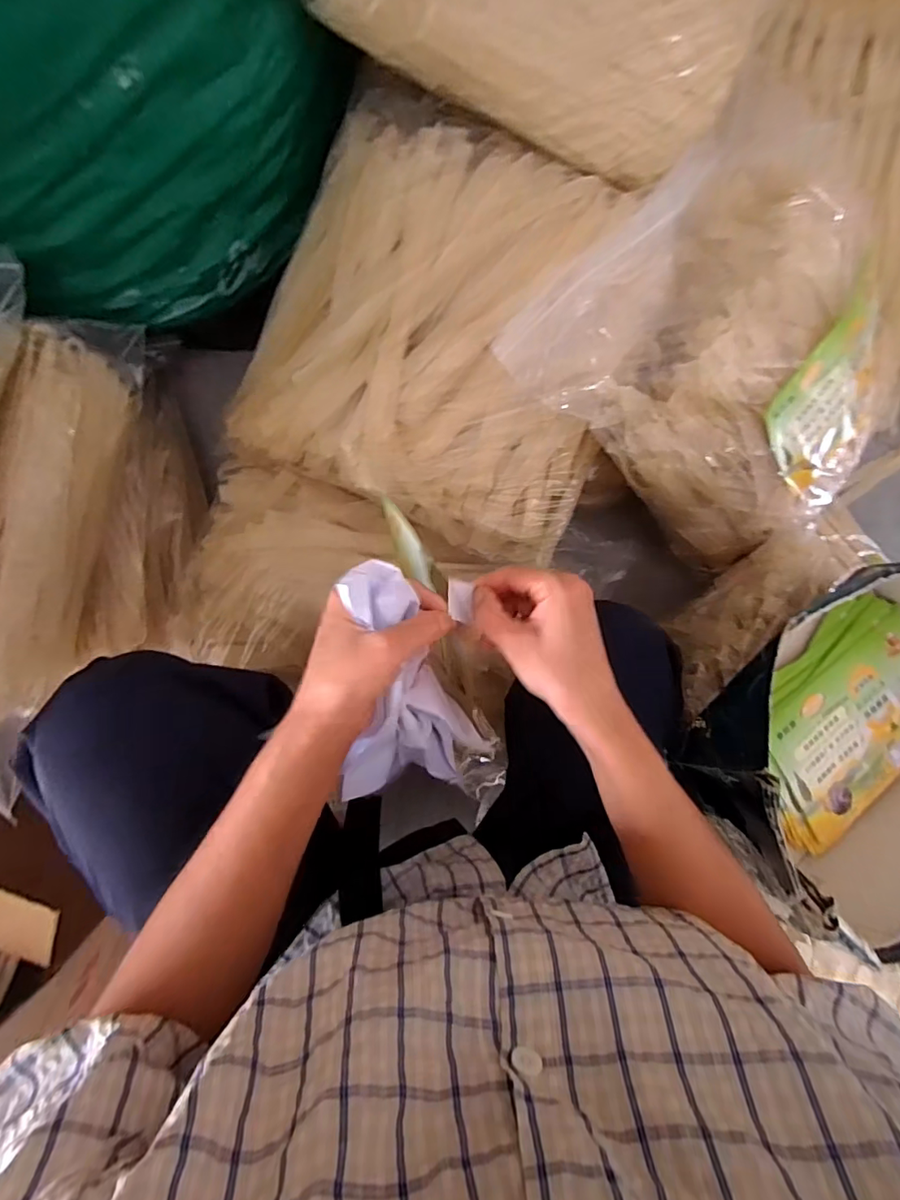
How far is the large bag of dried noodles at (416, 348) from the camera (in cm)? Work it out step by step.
Opposite edges: (503, 131), (351, 493)
Real span: about 38.6 cm
Apparent span = sqrt((503 - 351)^2 + (493 - 131)^2) = 393 px
Focal length: about 520 px
Depth = focal length * real span / apparent span = 520 * 38.6 / 393 = 51.1 cm
